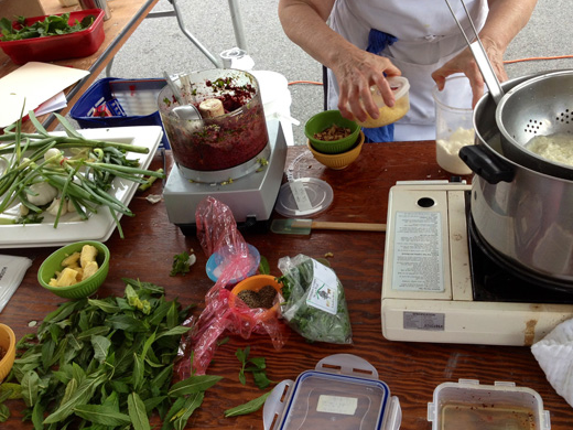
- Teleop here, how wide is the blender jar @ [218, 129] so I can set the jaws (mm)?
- 214 mm.
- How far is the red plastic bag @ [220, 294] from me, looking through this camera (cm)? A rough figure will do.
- 116 cm.
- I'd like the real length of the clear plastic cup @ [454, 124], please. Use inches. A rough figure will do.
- 7 in.
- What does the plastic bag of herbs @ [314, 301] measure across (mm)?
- 106 mm.
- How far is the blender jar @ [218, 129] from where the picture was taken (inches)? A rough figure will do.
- 50 in.
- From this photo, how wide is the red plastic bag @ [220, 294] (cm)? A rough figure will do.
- 14 cm.
